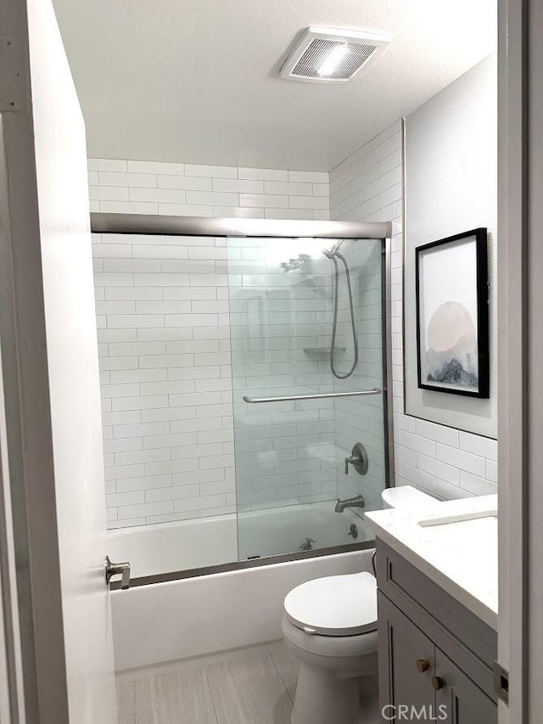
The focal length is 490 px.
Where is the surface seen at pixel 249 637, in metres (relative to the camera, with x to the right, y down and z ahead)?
(-0.11, 1.29, 2.31)

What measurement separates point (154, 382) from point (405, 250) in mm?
1676

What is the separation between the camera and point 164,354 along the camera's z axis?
3090 mm

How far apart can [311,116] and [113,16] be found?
1043mm

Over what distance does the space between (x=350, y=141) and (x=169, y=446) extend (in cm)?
209

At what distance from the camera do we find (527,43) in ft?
2.21

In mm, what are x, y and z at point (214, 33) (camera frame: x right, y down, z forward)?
(-193, -1108, 1664)

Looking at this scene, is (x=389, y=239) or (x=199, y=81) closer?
(x=199, y=81)

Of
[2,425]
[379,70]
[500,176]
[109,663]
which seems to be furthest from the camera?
[379,70]

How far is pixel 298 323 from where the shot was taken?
2.44 meters

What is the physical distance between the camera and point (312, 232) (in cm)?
242

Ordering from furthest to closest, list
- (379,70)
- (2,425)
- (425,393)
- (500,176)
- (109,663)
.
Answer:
1. (425,393)
2. (379,70)
3. (109,663)
4. (500,176)
5. (2,425)

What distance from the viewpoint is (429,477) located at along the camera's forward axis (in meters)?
2.29

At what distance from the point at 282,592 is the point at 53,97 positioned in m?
2.23

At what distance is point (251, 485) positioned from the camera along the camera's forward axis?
2455 mm

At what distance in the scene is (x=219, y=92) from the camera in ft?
6.84

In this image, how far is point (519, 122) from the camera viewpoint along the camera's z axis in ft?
2.26

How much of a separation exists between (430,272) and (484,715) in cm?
164

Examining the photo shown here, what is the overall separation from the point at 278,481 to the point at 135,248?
1.63 metres

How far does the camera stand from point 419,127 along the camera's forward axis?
2266 mm

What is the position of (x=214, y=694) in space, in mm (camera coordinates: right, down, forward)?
(-242, 1405, 2084)

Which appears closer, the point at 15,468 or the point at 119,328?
the point at 15,468
